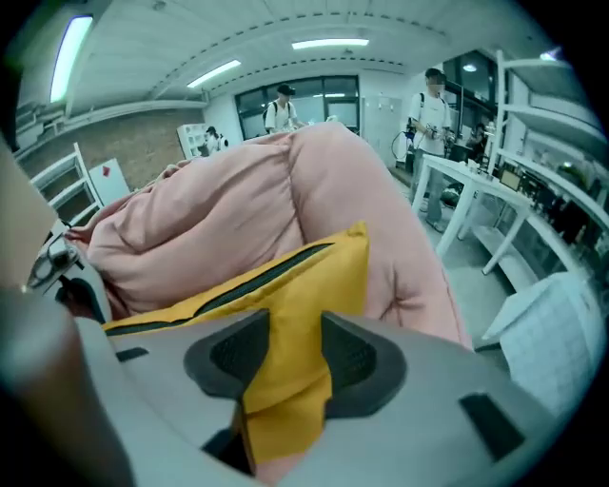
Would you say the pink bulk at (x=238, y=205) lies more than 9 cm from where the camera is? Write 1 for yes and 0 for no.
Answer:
1
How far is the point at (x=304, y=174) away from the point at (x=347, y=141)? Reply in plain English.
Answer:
Measured point to point, the point at (x=304, y=174) and the point at (x=347, y=141) are 8.6 cm apart.
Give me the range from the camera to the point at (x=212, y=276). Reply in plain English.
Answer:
The distance from the camera to the point at (x=212, y=276) is 17.7 cm.
